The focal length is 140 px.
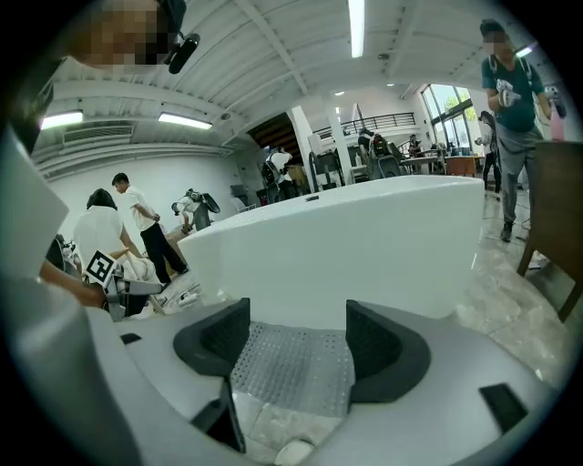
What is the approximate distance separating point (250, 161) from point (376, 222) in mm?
5100

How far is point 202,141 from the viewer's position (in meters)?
3.008

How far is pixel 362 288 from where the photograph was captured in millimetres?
424

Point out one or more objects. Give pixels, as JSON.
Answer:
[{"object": "mat", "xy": [293, 367]}]

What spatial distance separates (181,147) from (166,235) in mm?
2257

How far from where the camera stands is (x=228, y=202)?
407.2cm

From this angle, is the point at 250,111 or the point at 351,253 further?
the point at 250,111

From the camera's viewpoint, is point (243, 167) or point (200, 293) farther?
point (243, 167)

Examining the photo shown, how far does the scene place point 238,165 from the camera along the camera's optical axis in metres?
4.506

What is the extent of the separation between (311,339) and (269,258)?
438 mm

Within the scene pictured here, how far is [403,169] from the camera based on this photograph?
91.03 inches

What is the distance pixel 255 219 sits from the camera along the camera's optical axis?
461 millimetres

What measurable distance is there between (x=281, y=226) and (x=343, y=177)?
9.372 feet

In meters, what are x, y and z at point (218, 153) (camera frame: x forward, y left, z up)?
(3.704, 2.435, 2.603)

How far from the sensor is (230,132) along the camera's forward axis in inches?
125.42

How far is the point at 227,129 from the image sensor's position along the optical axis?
3.007 metres

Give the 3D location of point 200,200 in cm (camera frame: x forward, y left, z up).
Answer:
(221.9, 172.3, 62.2)

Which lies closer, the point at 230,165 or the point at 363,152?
the point at 363,152
